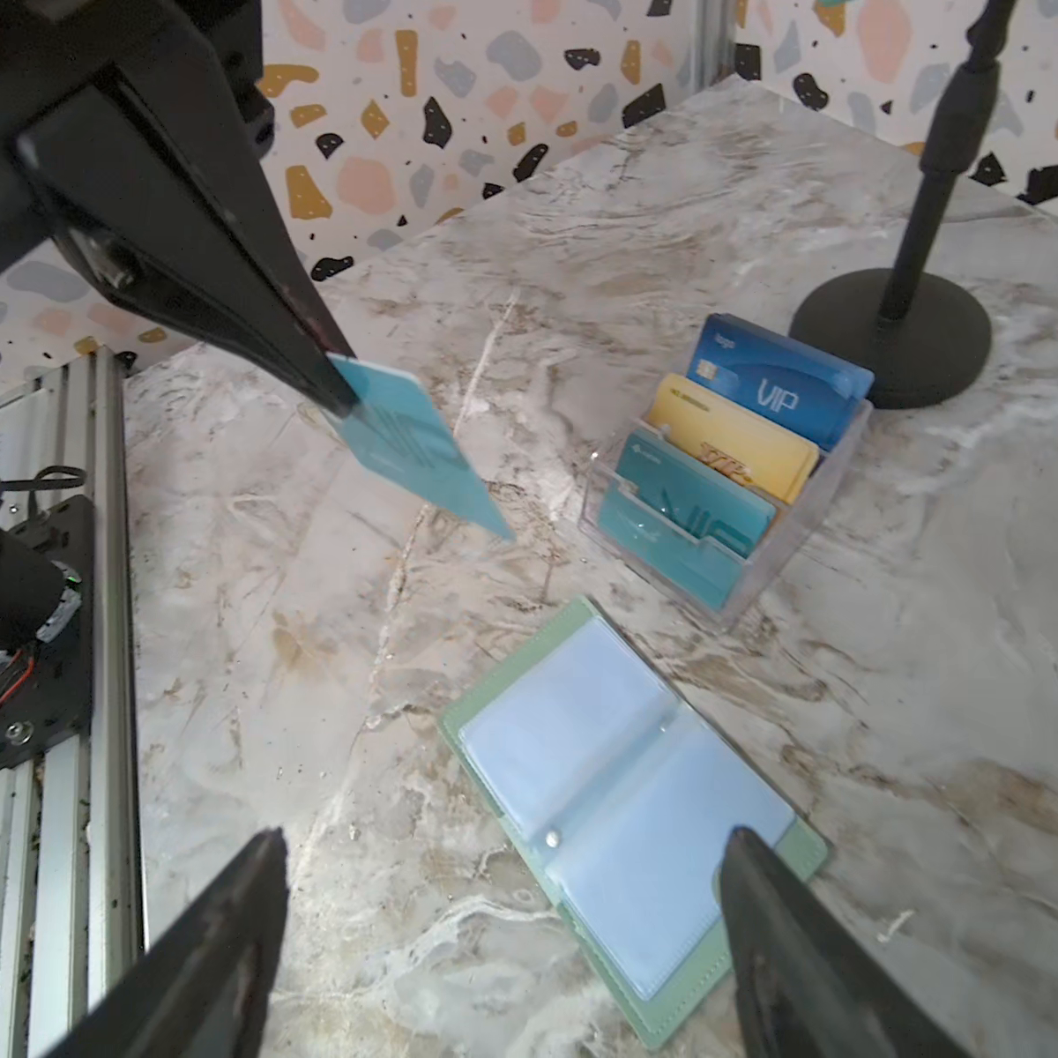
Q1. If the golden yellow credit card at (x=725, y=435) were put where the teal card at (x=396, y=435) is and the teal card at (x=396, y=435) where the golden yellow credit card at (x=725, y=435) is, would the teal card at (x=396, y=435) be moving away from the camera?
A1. yes

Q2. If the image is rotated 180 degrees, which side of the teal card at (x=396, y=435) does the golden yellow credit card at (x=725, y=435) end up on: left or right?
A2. left

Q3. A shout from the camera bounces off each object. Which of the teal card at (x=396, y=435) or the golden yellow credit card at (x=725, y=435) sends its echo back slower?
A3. the golden yellow credit card

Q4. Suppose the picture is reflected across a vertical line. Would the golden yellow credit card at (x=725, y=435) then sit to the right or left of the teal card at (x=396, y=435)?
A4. left

